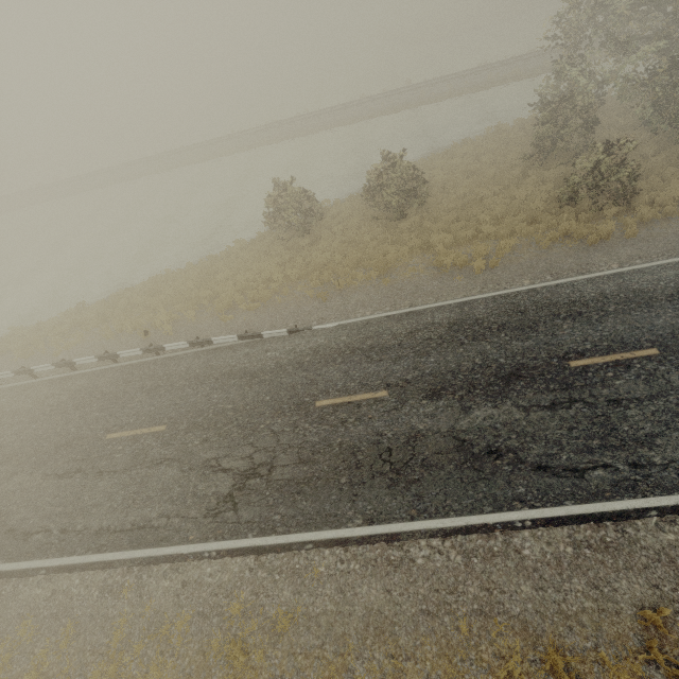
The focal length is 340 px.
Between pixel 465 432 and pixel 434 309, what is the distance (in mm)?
4981

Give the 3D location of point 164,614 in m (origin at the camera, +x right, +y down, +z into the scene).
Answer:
(-3.98, 6.28, 7.74)

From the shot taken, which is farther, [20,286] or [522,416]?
[20,286]

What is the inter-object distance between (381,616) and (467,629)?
1.66m

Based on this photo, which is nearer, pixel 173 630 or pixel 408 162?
pixel 173 630

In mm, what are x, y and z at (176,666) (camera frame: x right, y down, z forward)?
(-3423, 6880, 7137)

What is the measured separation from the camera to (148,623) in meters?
7.80

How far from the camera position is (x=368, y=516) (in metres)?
8.12

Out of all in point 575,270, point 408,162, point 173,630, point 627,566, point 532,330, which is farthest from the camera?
point 408,162

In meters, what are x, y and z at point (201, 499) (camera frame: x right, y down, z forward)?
(-3.81, 4.39, 9.34)

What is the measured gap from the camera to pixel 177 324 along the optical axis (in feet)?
51.8

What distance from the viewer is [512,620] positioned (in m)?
6.48

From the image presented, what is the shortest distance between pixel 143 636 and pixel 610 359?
13493mm

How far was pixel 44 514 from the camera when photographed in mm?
10125

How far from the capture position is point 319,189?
23891 mm

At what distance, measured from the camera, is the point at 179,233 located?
2433cm

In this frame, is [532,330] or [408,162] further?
[408,162]

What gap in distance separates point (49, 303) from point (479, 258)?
24992mm

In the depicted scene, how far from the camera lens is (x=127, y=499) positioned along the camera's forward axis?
983 cm

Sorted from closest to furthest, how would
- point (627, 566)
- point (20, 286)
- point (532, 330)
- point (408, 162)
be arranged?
point (627, 566), point (532, 330), point (408, 162), point (20, 286)
